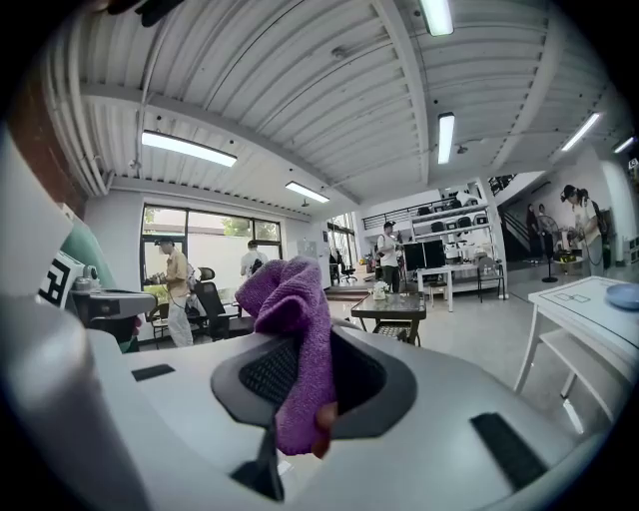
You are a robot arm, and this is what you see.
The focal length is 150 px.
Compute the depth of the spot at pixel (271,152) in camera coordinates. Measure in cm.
The spot at pixel (271,152) lies at roughly 191 cm from the camera.
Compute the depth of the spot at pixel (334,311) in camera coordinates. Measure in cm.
The spot at pixel (334,311) lies at roughly 341 cm from the camera.
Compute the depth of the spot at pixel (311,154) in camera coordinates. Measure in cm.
The spot at pixel (311,154) lies at roughly 235 cm from the camera.
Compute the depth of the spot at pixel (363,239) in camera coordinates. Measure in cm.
The spot at pixel (363,239) lies at roughly 641 cm from the camera.
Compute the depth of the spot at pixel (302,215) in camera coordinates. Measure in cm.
The spot at pixel (302,215) lies at roughly 528 cm from the camera.
